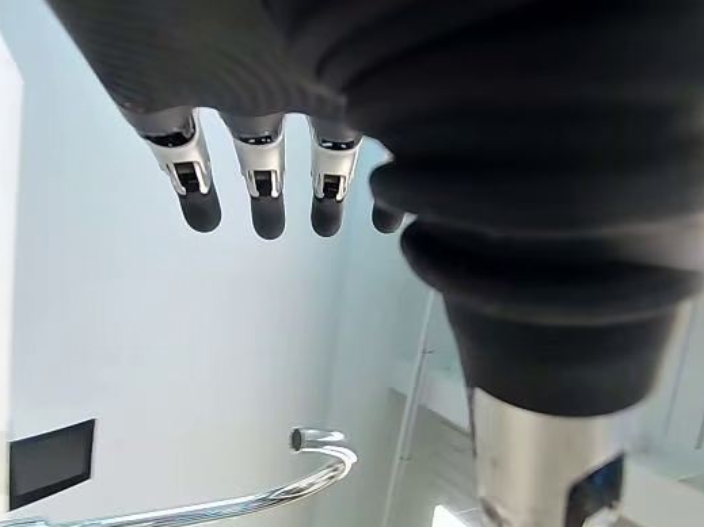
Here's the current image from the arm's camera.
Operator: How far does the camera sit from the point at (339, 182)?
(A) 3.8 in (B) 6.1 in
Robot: (B) 6.1 in
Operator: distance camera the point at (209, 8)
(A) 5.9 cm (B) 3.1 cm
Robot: (A) 5.9 cm
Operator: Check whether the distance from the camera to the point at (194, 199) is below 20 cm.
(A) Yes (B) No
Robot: (A) Yes
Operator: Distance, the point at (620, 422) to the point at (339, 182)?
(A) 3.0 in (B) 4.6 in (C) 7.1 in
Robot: (B) 4.6 in
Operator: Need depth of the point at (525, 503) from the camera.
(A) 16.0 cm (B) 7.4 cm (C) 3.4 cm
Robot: (B) 7.4 cm
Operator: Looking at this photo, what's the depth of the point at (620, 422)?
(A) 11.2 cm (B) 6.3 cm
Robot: (B) 6.3 cm
